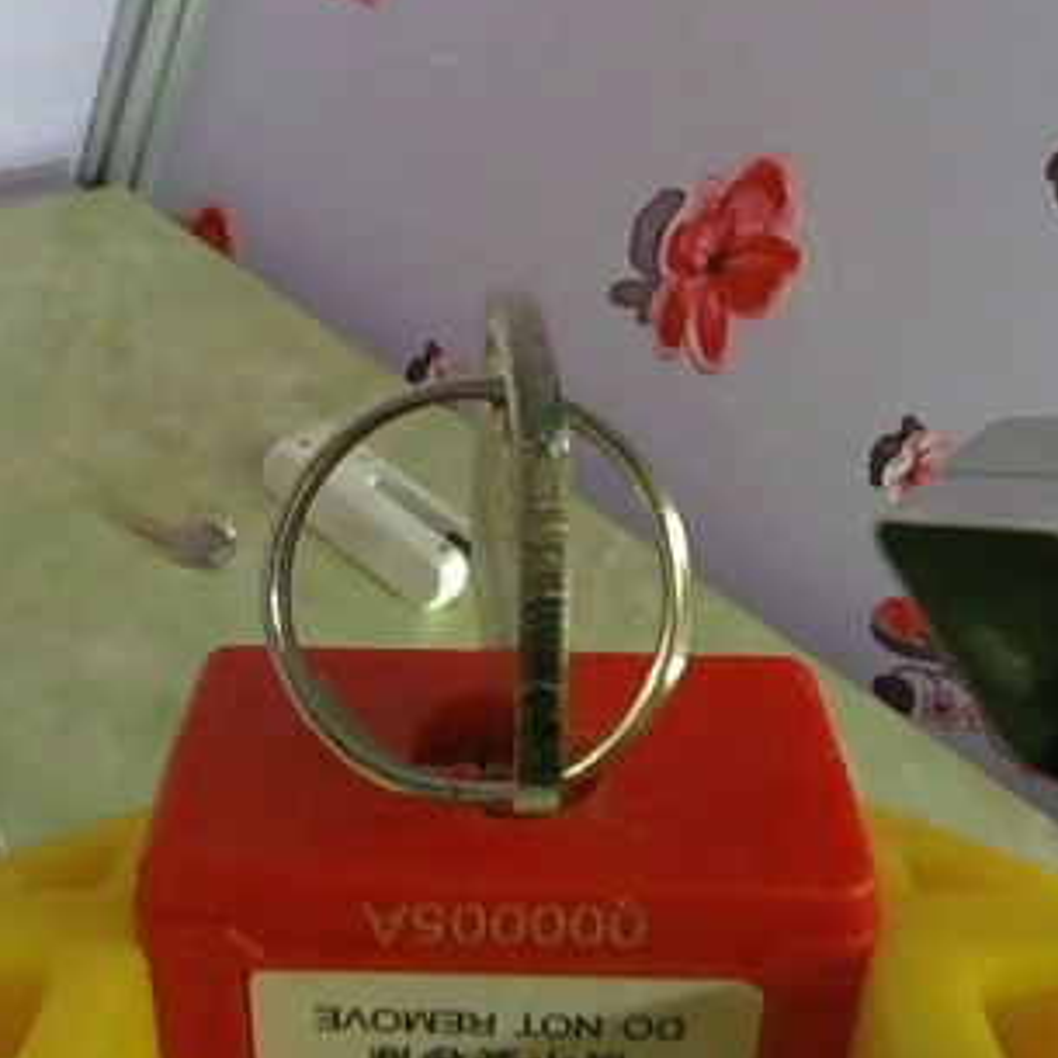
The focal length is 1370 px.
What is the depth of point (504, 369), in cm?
7.6
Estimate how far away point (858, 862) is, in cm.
7.1
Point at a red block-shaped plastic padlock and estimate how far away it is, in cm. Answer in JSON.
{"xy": [421, 1000], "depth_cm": 7.1}
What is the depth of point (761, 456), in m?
0.71
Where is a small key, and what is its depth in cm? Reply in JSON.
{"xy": [202, 539], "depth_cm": 57.1}
